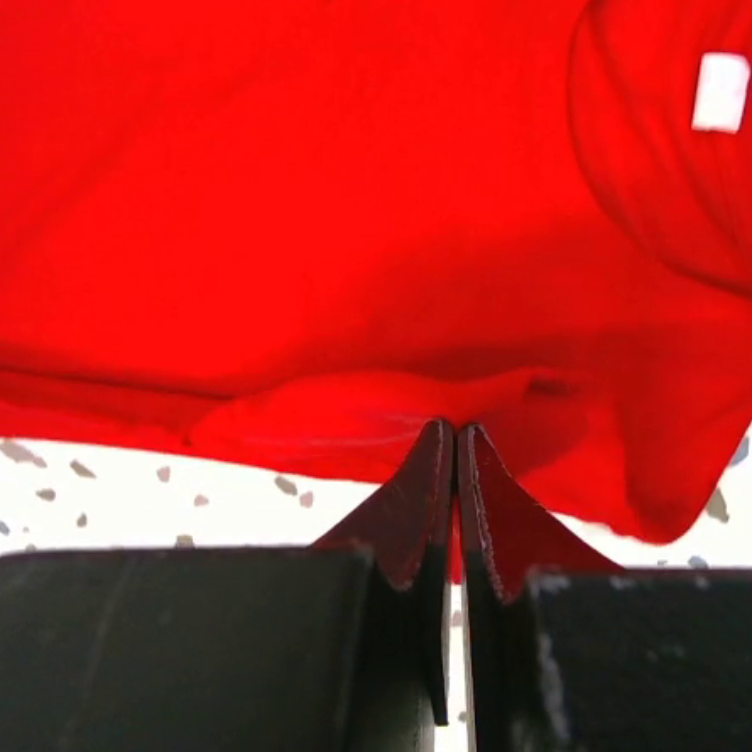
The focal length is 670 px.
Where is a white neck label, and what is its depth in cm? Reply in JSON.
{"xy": [720, 90], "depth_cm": 24.0}
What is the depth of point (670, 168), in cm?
26.1
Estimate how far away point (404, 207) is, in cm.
28.6
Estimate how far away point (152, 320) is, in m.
0.322
